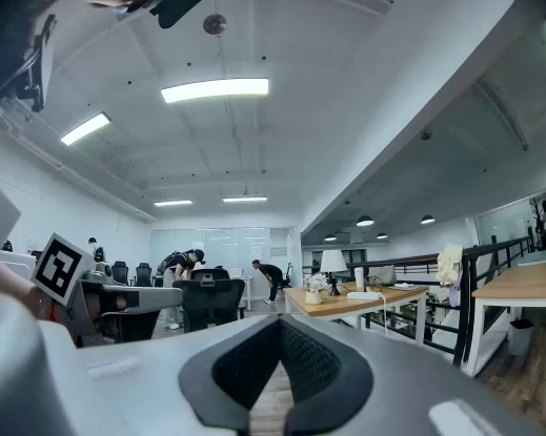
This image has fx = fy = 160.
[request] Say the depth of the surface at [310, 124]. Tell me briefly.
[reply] Seen from the camera, the surface at [310, 124] lies at a depth of 2.93 metres.
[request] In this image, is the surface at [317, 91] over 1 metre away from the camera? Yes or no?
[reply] yes
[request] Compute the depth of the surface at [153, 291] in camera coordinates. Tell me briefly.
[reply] The distance between the lens and the surface at [153, 291] is 0.16 metres.
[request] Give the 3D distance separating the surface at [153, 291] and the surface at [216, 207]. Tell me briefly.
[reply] Measured in 3D, the distance from the surface at [153, 291] to the surface at [216, 207] is 5.34 metres.
